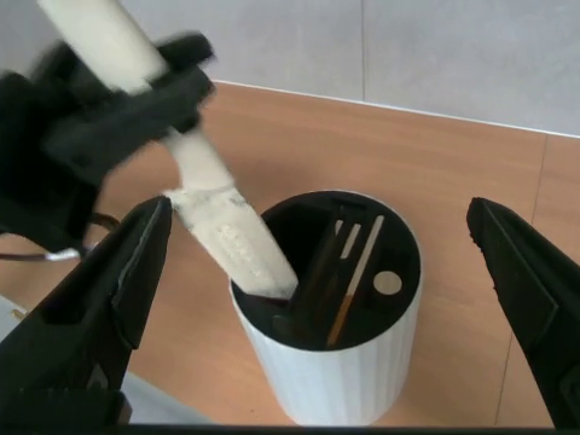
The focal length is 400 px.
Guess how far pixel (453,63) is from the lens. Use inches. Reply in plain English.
Roughly 24.1 inches.
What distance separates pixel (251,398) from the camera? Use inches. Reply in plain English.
It's about 17.4 inches away.
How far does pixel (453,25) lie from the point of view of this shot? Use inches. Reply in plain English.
Close to 22.5 inches.
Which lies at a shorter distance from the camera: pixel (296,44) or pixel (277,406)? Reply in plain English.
That's pixel (277,406).
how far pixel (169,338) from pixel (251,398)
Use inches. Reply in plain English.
The distance is about 5.5 inches.
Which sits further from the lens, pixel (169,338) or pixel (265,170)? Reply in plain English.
My answer is pixel (265,170).
